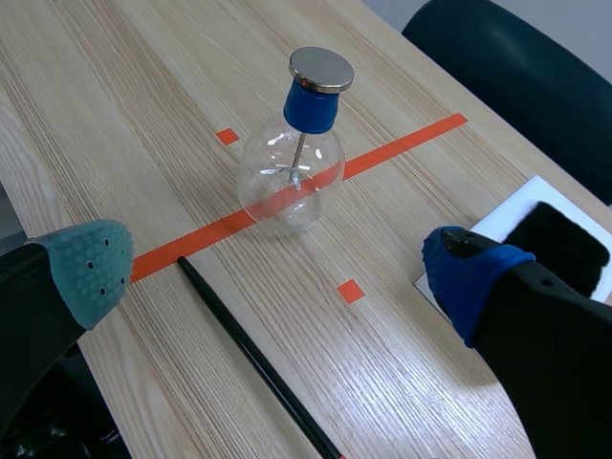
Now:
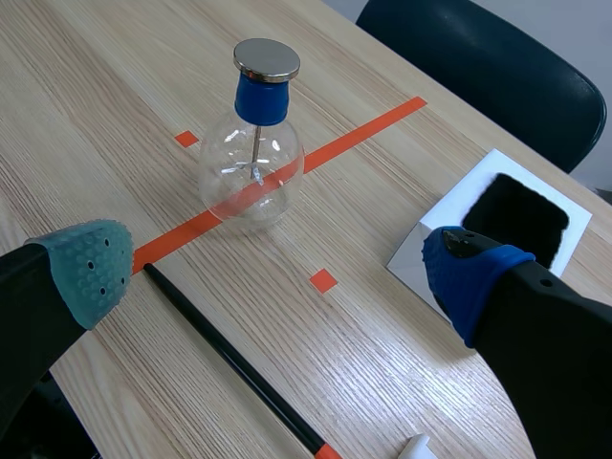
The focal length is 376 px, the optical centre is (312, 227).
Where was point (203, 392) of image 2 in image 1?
[225, 390]
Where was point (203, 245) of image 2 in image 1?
[236, 243]
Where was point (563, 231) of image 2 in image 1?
[603, 268]
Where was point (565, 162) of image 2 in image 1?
[606, 193]
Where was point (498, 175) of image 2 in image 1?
[539, 203]
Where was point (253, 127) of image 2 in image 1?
[298, 133]
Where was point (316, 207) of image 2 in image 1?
[350, 216]
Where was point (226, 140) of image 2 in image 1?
[269, 142]
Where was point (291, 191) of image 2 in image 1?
[326, 198]
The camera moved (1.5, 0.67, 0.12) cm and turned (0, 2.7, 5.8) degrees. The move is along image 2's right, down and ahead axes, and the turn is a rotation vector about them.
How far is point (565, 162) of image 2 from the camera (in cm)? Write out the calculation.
Same point in image 1: (606, 193)
Lens distortion: small
Corrected for the turn = (606, 193) rotated by (0, -2.7, -5.8) degrees = (574, 167)
Shift in x = 574 − 565 = 9 px, too small to triangulate
Depth by eye ≈ 54.2 cm
